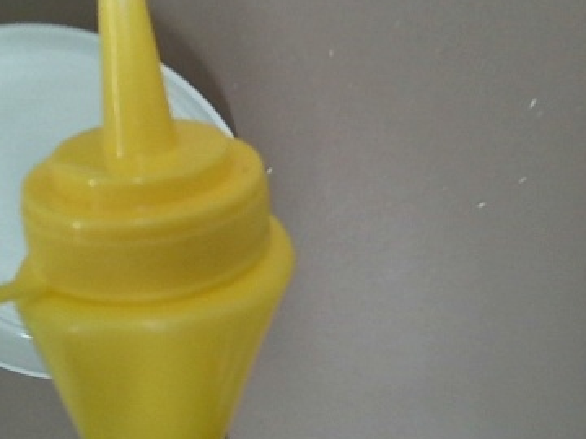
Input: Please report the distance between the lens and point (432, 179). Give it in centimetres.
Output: Maybe 32.8 cm.
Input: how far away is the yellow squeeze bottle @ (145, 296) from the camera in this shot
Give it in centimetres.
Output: The yellow squeeze bottle @ (145, 296) sits about 17.8 cm away.
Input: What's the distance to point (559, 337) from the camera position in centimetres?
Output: Somewhere near 37.6 cm.
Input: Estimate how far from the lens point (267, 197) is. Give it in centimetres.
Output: 35.1 cm or so.
